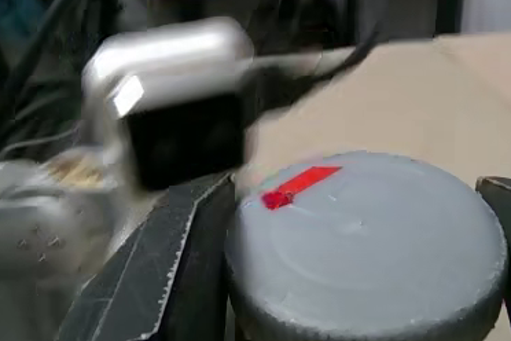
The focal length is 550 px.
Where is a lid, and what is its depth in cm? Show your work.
Location: (366, 259)
Edge pixels: (227, 266), (507, 266)
Apparent size = 507 - 227 = 280 px
Actual size ~ 4.3 cm
Distance from the camera = focal length * actual size / apparent size = 550 * 4.3 / 280 = 8.4 cm
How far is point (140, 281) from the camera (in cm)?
6.5
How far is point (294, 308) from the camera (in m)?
0.076
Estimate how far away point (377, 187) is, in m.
0.098
